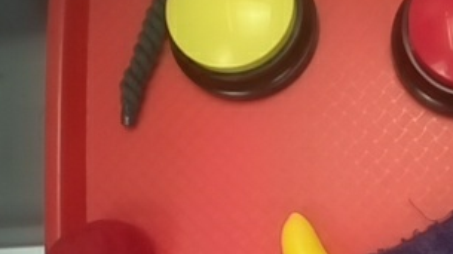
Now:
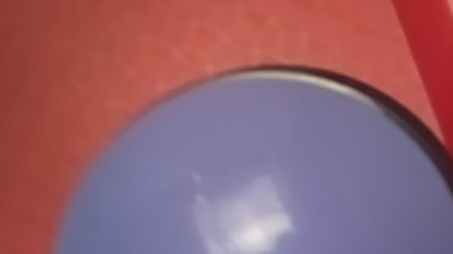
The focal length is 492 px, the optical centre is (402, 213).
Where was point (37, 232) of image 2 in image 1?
out of view
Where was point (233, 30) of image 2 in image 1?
out of view
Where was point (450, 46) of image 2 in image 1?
out of view
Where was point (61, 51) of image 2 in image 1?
out of view
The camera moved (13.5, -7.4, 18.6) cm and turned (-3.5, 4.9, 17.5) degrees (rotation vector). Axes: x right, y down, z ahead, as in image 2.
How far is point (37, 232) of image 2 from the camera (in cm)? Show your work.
In image 1: out of view, so can't triangulate
Depth by eye ≈ 10.7 cm
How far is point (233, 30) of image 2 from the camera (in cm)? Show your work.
In image 1: out of view, so can't triangulate
Depth by eye ≈ 11.3 cm
